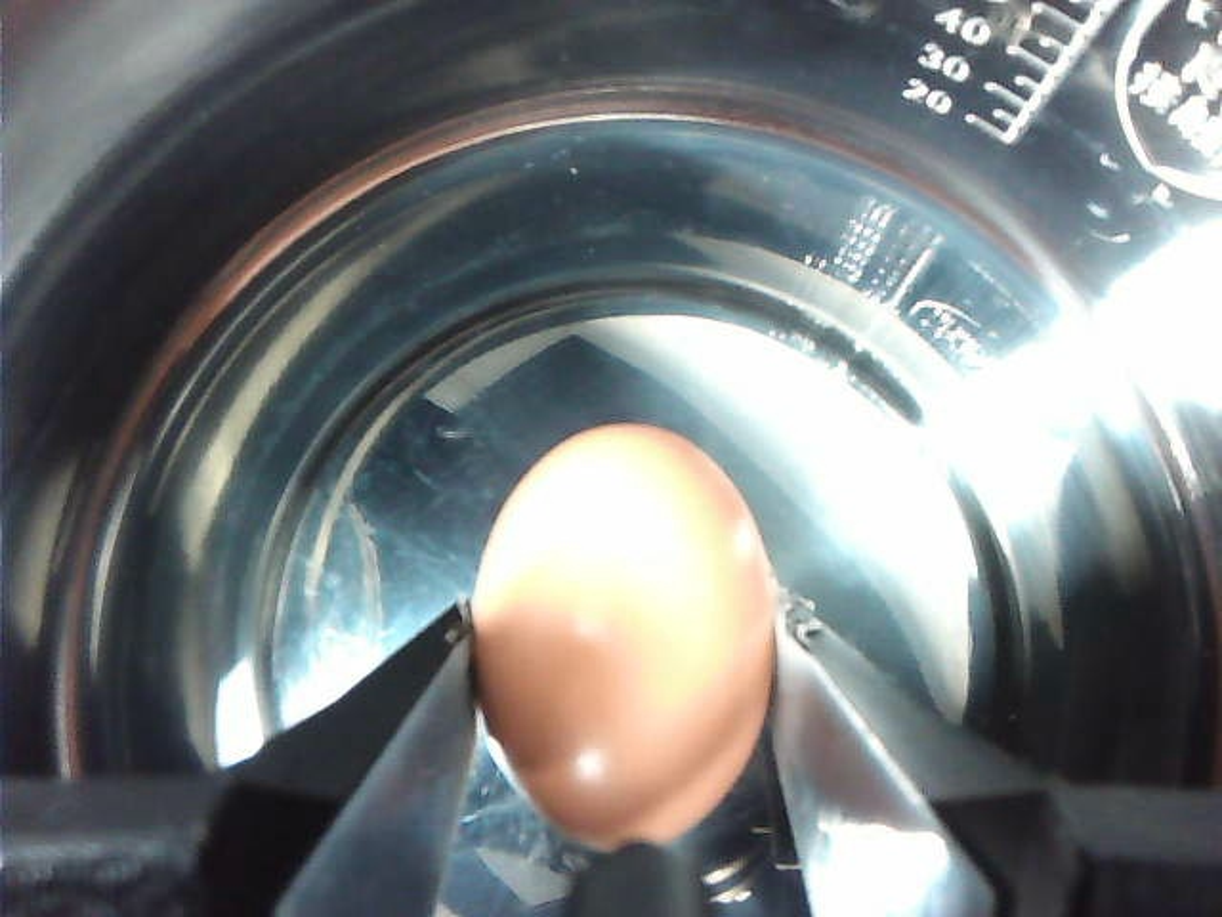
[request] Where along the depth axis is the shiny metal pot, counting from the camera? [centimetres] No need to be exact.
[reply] The depth is 14 centimeters.
